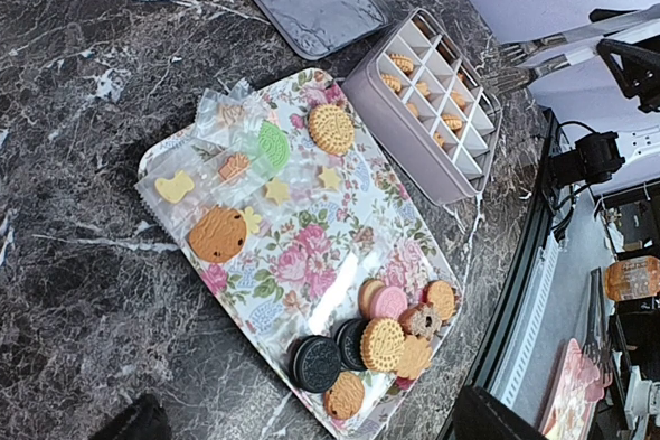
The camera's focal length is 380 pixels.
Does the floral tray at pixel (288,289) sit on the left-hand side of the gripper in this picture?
yes
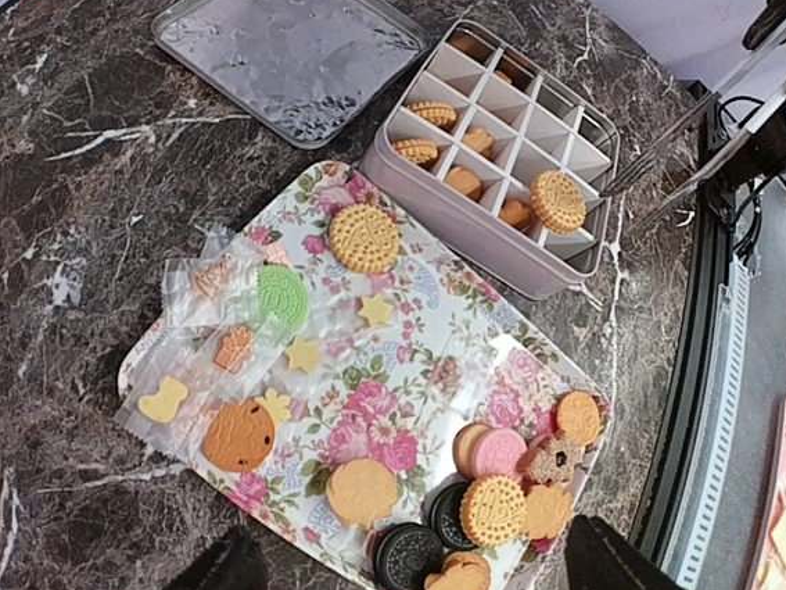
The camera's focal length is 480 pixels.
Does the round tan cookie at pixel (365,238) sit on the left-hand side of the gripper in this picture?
yes
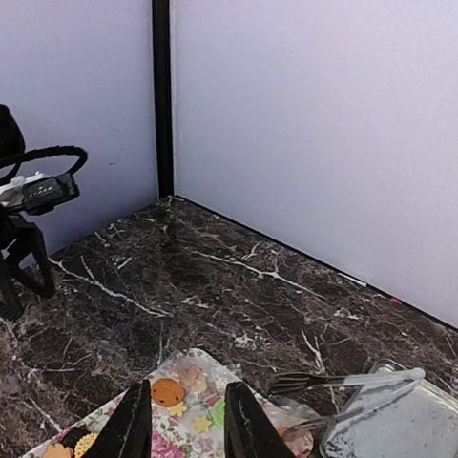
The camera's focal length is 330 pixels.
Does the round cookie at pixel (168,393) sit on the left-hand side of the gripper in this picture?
yes
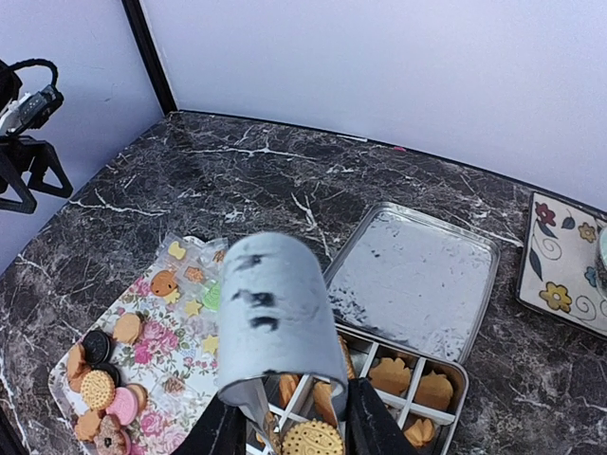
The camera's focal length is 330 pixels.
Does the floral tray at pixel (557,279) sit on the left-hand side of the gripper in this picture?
no
